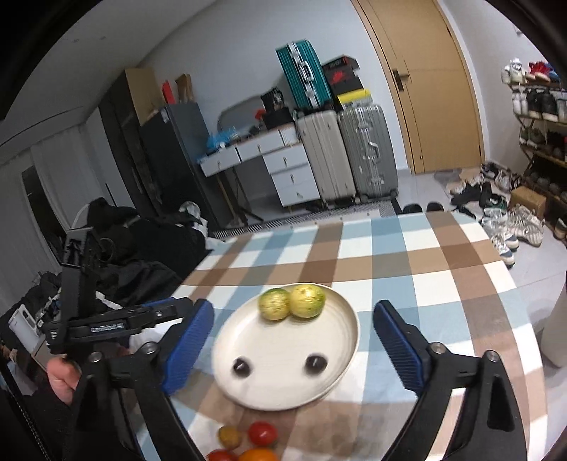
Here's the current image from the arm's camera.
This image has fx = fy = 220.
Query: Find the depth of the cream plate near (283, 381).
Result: ~0.220 metres
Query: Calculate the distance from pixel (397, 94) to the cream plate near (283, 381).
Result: ~2.167 metres
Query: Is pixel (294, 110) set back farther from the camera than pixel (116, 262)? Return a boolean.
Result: true
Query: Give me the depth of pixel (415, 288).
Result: ~0.273 metres
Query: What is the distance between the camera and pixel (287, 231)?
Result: ~0.563 metres
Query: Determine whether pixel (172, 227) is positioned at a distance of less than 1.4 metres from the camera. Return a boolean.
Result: true
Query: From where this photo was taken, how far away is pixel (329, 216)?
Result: ~1.626 metres
